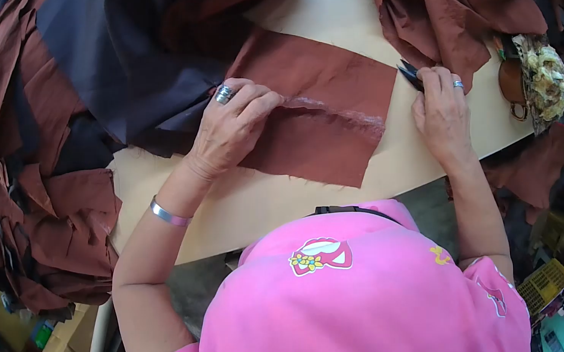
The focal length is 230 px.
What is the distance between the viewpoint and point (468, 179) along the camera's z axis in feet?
0.681

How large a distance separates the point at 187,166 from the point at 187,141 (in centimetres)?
3.1

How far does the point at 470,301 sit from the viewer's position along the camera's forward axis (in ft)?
0.430

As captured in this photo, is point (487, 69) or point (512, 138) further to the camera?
point (512, 138)

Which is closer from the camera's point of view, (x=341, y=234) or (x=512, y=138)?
(x=341, y=234)

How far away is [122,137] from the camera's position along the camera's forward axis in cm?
21.6

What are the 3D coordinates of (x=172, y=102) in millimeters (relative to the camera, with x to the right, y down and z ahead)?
(-116, -77, 218)

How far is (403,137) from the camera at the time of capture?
27.1 centimetres

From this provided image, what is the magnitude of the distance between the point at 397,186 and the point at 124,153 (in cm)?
40.5

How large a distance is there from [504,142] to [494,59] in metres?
0.150

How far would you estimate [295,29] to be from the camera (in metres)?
0.227

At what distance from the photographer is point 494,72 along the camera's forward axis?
0.220 meters

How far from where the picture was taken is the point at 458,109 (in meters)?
0.191

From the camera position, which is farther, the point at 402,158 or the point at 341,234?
the point at 402,158

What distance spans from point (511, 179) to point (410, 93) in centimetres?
43.7

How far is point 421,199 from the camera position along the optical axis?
113.9cm

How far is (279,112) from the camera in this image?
0.840 ft

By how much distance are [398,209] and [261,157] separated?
20.7 cm

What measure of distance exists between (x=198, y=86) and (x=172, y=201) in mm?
128

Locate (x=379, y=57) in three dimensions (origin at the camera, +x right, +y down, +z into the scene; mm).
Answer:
(113, -143, 233)

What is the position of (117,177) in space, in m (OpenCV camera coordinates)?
(-0.264, 0.000, 0.306)
